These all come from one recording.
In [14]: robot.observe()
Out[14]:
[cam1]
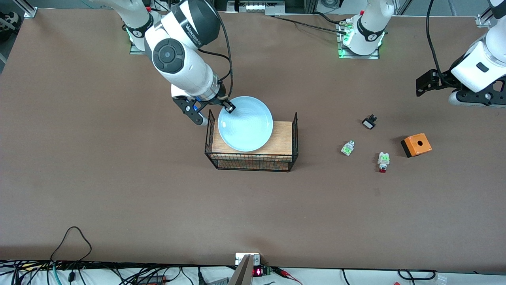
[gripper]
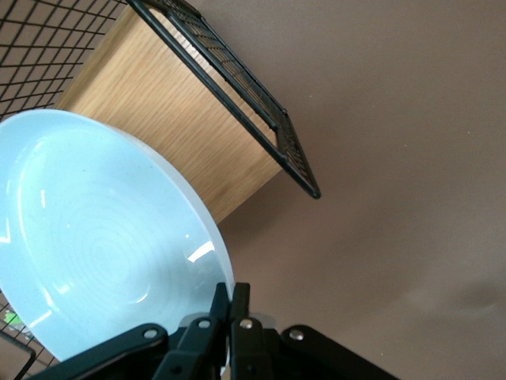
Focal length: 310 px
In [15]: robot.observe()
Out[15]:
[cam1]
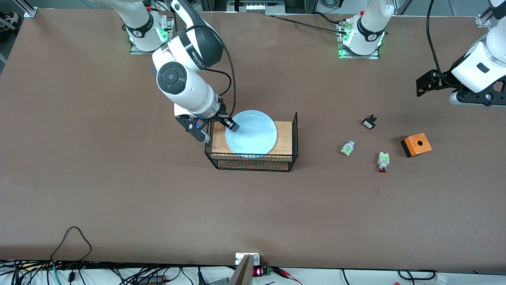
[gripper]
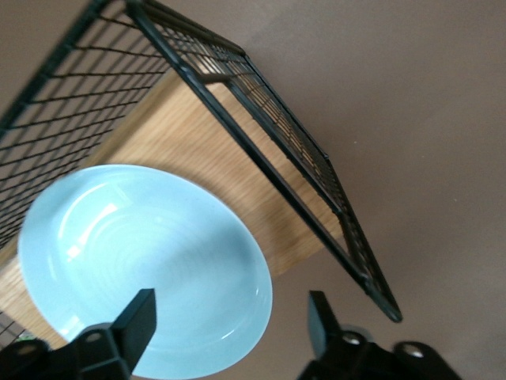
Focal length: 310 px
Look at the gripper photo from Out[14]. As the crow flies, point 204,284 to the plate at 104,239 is 6.3 cm.
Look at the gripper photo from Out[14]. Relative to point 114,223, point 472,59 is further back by 18.2 cm.
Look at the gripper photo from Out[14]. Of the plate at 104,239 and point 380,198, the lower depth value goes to the plate at 104,239.
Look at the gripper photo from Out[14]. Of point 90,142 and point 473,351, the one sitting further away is point 473,351.
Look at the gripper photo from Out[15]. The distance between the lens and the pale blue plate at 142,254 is 22.3 cm.
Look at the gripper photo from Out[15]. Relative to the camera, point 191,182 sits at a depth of 20.5 cm.
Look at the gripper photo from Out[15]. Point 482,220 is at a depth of 36.2 cm.
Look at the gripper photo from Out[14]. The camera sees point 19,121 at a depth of 14.4 cm.
